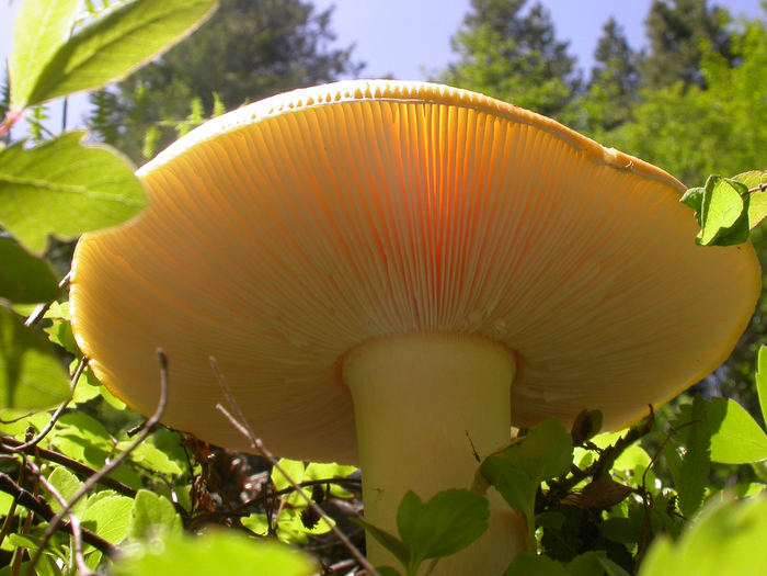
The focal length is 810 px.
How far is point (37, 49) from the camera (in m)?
0.13
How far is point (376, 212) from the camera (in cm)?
18.7
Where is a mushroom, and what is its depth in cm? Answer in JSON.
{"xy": [405, 284], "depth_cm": 20.6}
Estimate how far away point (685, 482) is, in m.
0.18
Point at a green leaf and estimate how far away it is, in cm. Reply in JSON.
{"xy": [695, 461], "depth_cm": 18.2}
